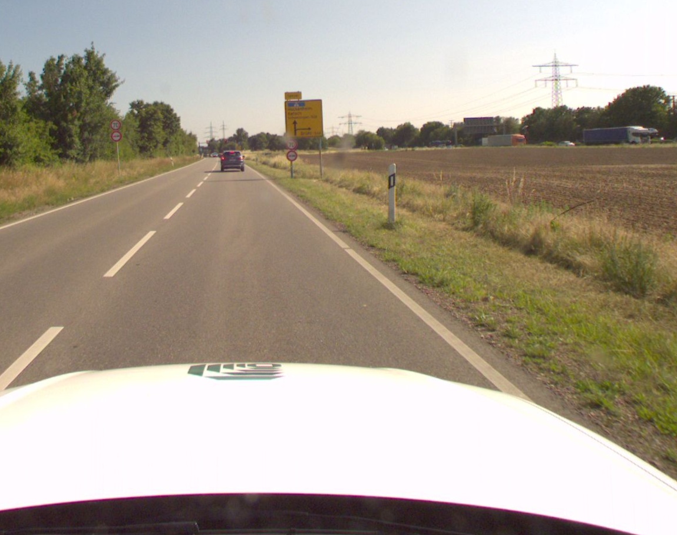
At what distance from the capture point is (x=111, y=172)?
28.1 meters

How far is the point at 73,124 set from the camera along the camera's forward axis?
2871 cm

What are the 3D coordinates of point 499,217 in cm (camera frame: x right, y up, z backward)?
(265, 91, -1058)

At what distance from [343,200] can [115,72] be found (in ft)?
76.7

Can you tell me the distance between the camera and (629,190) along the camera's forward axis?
20341 mm

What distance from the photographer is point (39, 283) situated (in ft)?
20.9

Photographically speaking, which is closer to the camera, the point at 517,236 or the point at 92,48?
the point at 517,236

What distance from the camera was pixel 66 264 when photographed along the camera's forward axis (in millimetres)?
7366

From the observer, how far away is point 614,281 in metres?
7.11

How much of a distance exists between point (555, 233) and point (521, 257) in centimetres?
90

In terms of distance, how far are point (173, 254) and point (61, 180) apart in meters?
12.9

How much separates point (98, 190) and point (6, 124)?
18.4 ft

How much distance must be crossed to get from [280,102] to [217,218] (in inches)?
743

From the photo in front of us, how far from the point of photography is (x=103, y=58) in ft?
103

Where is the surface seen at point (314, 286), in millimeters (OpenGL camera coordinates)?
(-314, -194, -6522)

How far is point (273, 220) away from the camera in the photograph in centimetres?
1221

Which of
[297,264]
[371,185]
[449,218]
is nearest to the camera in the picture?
[297,264]

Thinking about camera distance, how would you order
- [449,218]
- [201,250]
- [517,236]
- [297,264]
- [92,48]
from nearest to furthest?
[297,264], [201,250], [517,236], [449,218], [92,48]

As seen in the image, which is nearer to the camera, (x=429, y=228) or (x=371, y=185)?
(x=429, y=228)

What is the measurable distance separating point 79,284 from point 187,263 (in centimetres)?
165

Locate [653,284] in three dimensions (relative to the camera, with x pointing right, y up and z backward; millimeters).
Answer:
(3172, -93, -6887)

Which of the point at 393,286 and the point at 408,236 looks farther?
the point at 408,236

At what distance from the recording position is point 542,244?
8890 mm
